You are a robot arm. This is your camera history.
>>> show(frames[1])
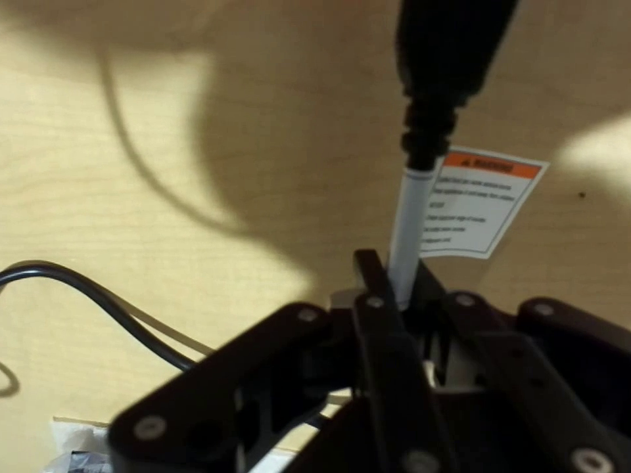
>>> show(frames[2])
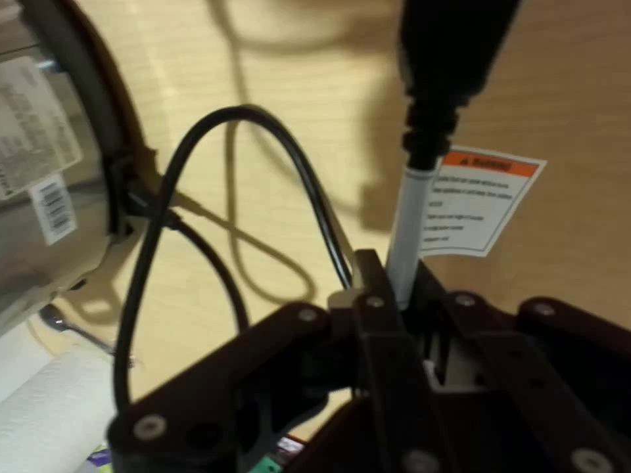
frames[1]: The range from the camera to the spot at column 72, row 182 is 25.5 cm.
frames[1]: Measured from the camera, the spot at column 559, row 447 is 7.3 cm away.
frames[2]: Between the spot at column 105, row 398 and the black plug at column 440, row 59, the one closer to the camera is the black plug at column 440, row 59.
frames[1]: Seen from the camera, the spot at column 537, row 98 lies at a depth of 18.9 cm.
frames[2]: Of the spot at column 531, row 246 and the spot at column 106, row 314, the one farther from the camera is the spot at column 106, row 314.
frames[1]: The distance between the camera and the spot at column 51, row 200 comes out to 26.4 cm.
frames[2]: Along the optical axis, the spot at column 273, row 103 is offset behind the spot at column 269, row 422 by 16.6 cm.
